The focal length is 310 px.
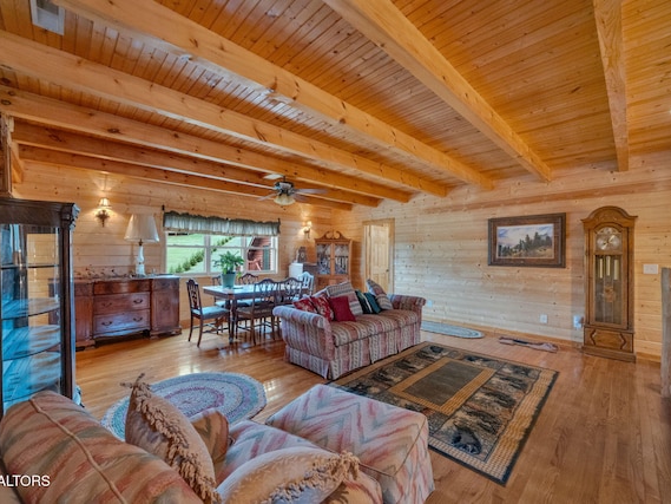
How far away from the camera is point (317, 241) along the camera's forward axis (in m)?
7.04

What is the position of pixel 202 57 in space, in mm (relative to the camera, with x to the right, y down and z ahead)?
(-753, -1094, 1707)

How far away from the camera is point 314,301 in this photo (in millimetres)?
3498

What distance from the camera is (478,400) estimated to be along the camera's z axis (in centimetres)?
279

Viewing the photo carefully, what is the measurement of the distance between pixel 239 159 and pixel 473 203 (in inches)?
156

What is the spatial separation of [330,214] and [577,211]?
483 centimetres

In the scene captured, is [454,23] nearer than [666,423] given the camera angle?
Yes

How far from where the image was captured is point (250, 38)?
1858 millimetres

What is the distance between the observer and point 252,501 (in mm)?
749

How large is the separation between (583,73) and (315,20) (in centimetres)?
199

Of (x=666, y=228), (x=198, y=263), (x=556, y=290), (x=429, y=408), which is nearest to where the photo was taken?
(x=429, y=408)

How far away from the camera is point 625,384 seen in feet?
10.6

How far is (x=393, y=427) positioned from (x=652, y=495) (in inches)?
62.6

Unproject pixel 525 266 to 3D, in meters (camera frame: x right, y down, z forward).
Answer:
(2.90, 0.22, 4.92)

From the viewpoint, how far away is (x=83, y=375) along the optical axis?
10.1 ft

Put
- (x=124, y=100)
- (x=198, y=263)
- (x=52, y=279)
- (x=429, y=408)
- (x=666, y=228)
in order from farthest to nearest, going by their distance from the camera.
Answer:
1. (x=198, y=263)
2. (x=666, y=228)
3. (x=429, y=408)
4. (x=124, y=100)
5. (x=52, y=279)

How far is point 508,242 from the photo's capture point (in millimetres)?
5074

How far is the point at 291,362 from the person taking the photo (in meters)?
3.55

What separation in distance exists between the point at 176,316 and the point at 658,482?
5.17 metres

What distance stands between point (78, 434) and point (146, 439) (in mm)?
186

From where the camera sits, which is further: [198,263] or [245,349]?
[198,263]

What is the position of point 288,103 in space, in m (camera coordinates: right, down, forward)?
(-0.35, -1.09, 2.26)
